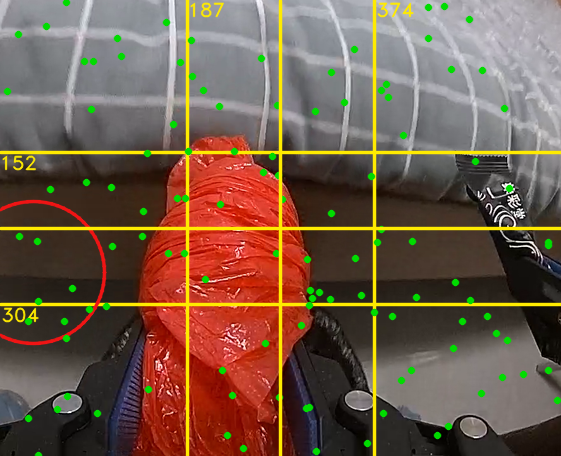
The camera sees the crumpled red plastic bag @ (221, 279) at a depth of 9.6 cm.
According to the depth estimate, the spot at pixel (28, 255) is 29.1 cm from the camera.
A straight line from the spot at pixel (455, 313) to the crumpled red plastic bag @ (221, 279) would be 79.6 cm long.
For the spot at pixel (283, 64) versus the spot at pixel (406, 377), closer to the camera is the spot at pixel (283, 64).
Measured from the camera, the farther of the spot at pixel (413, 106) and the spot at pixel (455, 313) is the spot at pixel (455, 313).
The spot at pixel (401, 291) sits 74.8 cm from the camera.
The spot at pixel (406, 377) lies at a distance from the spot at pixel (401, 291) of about 17.2 cm.
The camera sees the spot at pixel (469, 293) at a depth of 80.5 cm.
